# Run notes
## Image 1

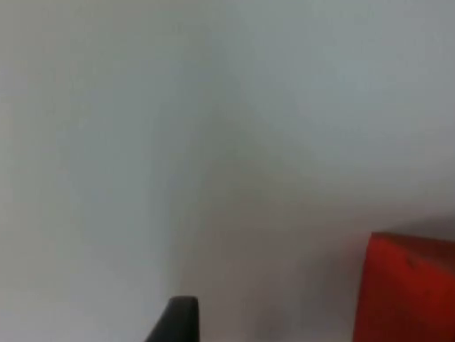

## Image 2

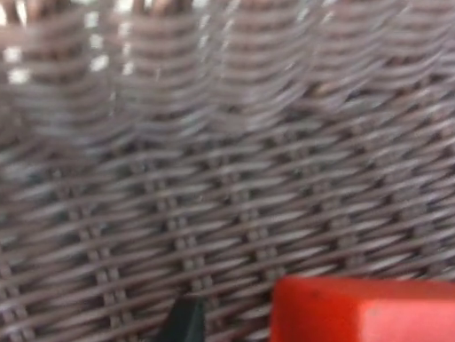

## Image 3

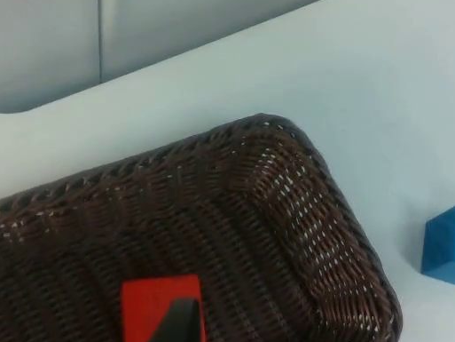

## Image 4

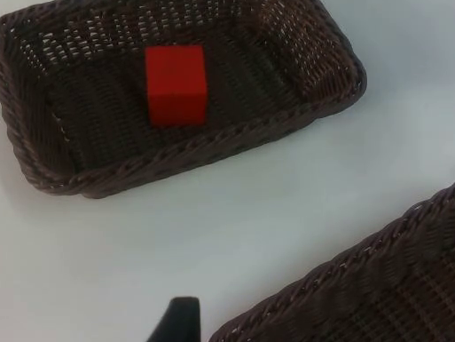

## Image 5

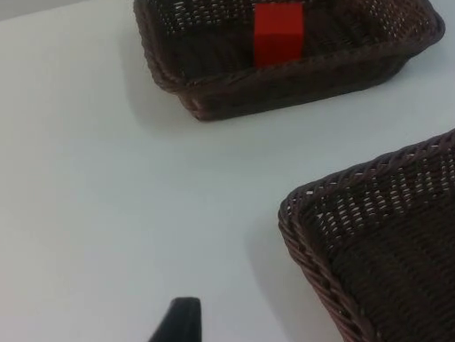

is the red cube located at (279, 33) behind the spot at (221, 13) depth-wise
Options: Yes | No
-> No
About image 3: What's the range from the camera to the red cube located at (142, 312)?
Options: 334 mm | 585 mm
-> 334 mm
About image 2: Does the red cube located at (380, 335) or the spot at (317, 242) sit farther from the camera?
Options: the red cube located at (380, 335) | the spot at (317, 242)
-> the spot at (317, 242)
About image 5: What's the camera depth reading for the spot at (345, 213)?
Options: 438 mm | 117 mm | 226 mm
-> 438 mm
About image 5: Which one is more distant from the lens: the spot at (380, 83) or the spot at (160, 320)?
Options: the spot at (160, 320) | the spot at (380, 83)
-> the spot at (380, 83)
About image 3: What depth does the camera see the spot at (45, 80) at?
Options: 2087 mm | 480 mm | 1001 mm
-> 480 mm
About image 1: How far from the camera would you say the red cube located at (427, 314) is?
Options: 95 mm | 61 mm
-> 95 mm
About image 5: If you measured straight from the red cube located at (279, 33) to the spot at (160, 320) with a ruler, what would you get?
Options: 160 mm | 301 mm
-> 301 mm
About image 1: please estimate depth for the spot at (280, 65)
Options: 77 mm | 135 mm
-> 135 mm
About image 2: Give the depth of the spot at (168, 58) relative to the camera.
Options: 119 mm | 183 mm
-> 119 mm
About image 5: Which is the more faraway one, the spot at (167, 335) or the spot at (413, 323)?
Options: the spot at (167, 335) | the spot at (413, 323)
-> the spot at (413, 323)
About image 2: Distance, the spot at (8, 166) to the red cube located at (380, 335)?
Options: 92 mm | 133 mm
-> 92 mm
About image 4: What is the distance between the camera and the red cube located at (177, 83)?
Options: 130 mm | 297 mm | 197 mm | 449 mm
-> 449 mm
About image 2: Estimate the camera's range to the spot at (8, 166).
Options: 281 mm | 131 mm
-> 131 mm
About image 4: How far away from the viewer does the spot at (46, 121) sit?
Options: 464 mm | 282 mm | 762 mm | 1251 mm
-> 464 mm
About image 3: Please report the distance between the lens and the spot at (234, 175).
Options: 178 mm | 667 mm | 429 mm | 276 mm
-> 429 mm
